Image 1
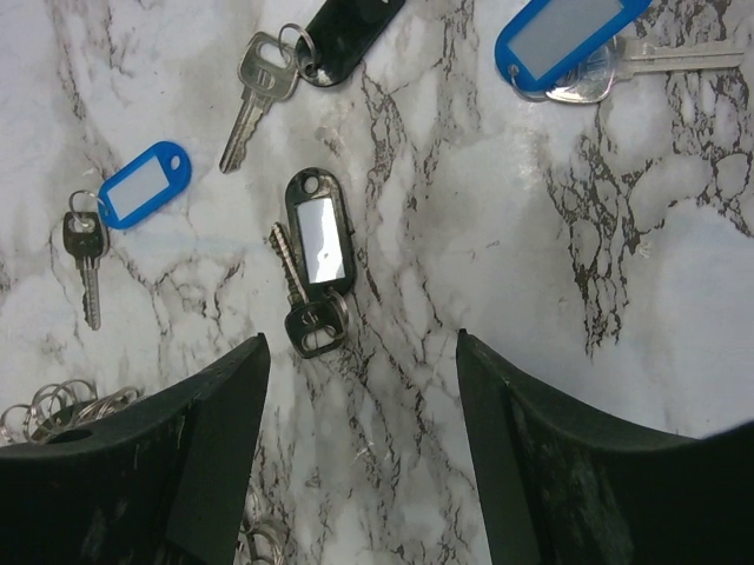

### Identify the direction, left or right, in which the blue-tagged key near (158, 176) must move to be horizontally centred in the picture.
Right.

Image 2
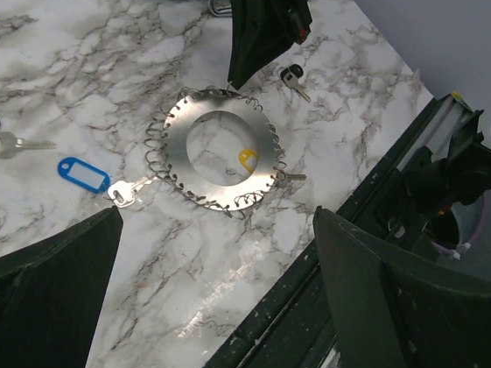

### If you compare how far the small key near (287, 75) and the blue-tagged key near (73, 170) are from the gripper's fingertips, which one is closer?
The blue-tagged key.

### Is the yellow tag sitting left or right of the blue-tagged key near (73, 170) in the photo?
Right.

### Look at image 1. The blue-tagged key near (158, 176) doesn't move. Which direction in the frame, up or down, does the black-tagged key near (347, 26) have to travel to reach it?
Down.

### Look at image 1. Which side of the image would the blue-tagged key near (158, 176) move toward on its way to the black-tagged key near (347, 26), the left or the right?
Right.

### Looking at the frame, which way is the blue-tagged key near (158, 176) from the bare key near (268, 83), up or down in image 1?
Down.

